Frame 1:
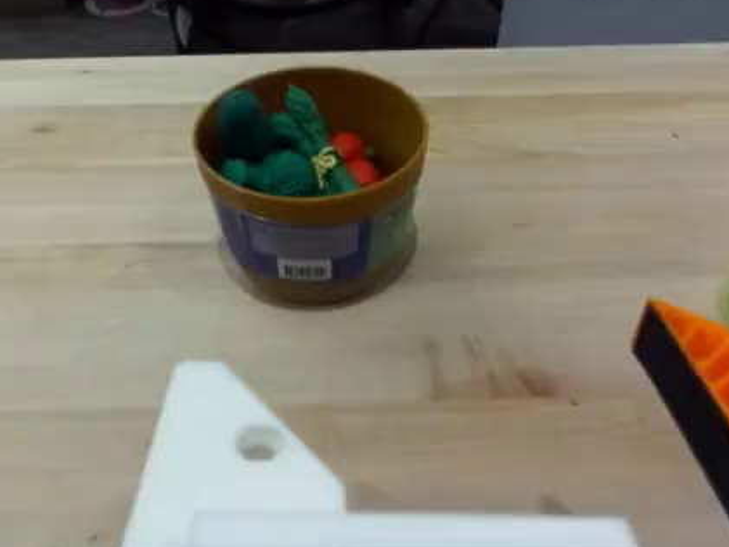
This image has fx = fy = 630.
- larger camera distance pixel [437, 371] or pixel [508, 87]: Pixel [508, 87]
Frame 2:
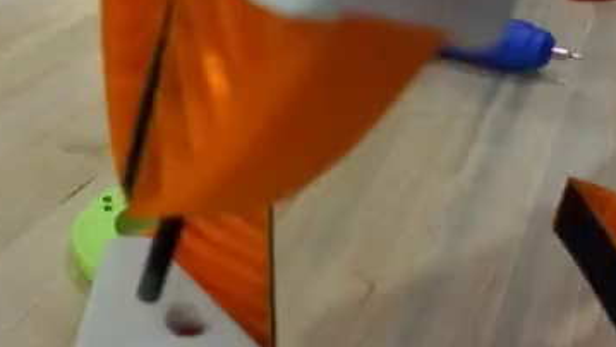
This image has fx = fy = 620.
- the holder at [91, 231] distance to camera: 37.0 cm
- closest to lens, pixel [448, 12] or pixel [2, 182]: Pixel [448, 12]
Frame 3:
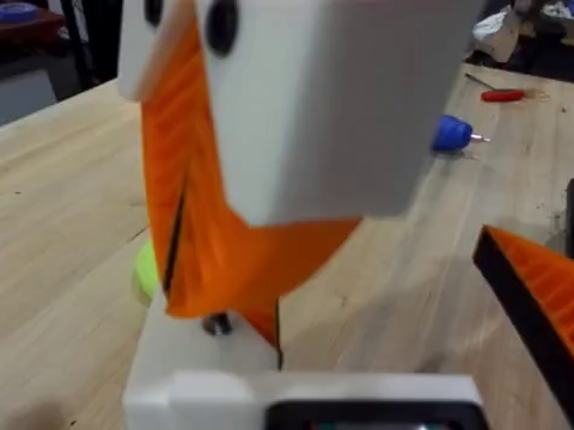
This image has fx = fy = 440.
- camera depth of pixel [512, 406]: 30.7 cm
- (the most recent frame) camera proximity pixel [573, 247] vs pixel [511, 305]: Pixel [511, 305]
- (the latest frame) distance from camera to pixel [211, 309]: 11.1 cm
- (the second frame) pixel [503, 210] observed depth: 44.3 cm
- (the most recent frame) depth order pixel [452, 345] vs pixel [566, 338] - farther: Pixel [452, 345]
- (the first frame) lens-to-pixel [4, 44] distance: 260.3 cm
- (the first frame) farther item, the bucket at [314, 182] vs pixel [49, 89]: Pixel [49, 89]
